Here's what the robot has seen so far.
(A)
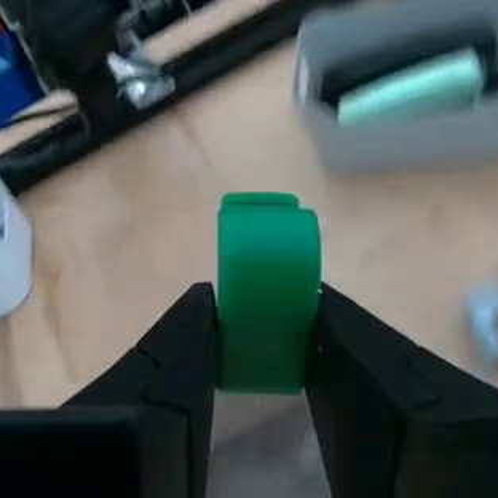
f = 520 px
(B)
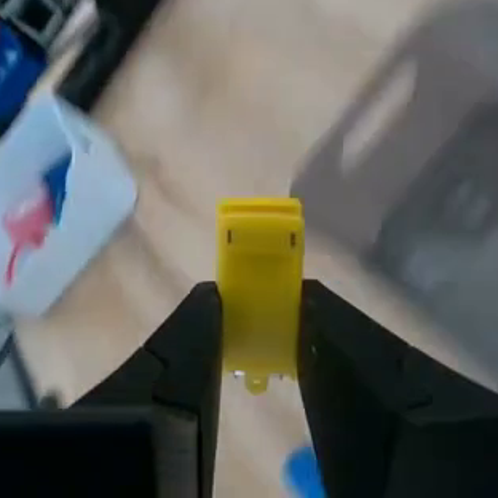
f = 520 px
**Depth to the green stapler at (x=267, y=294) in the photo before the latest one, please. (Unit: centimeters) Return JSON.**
{"answer_cm": 8.8}

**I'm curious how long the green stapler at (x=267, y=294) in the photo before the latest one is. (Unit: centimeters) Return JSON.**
{"answer_cm": 3.7}

